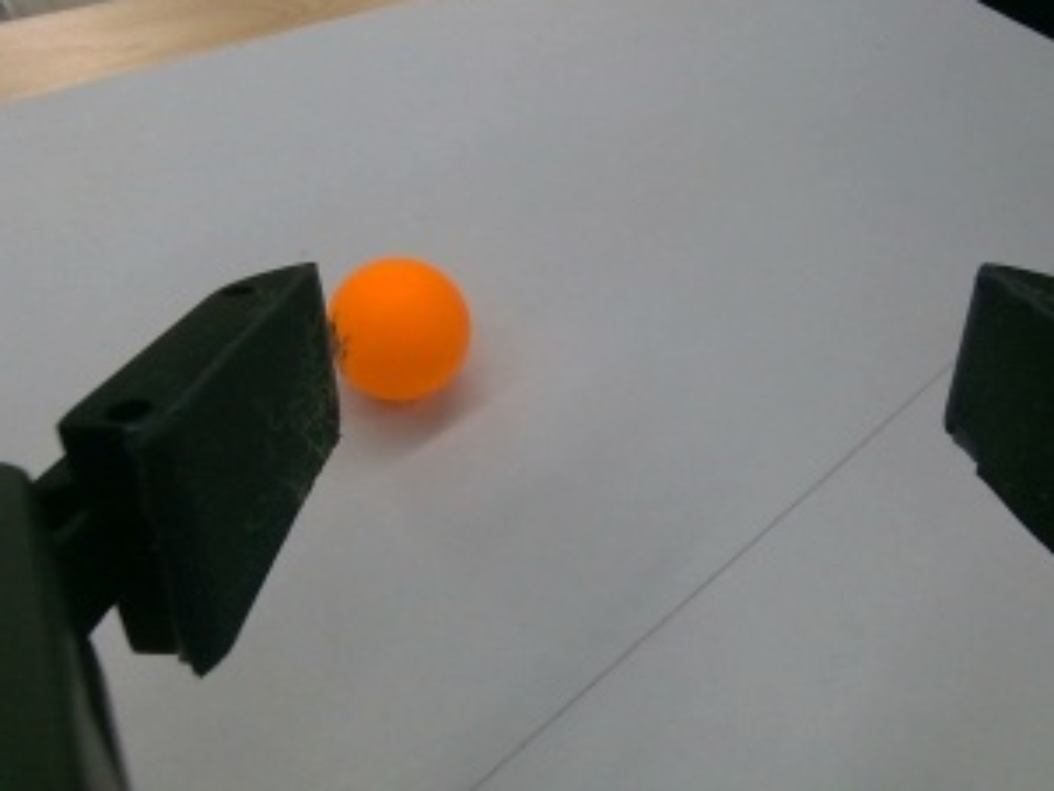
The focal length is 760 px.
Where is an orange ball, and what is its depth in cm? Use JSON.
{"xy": [397, 309], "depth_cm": 19.8}
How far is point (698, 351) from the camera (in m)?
0.251
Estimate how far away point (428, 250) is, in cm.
26.2
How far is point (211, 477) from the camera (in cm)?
7.1
